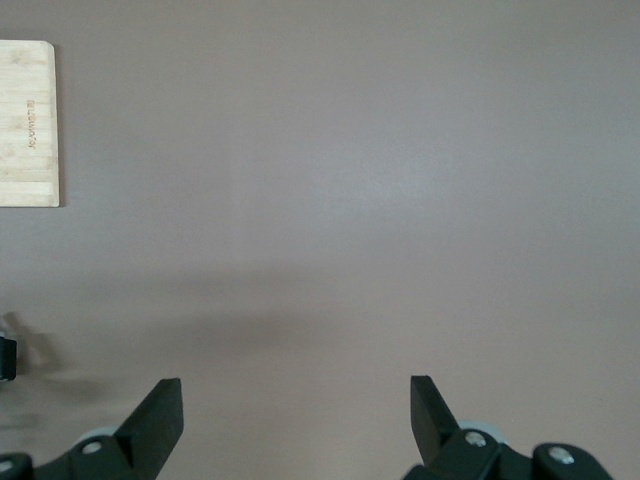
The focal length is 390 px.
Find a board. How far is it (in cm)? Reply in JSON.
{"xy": [30, 182], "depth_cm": 56.8}
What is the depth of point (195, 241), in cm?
59.2
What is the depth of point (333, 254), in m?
0.596
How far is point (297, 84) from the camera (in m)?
0.580
